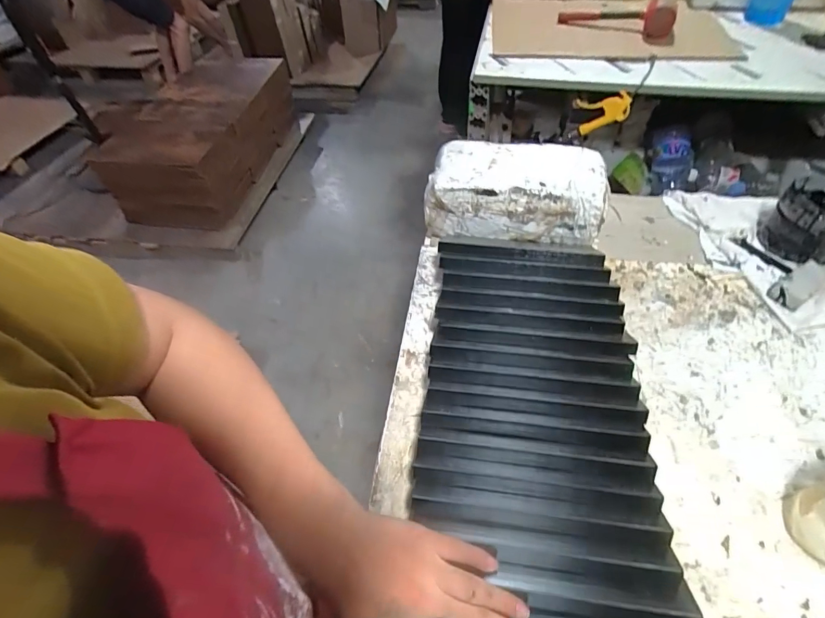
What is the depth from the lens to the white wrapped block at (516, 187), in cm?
59.4
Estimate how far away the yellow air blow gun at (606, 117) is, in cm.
103.7
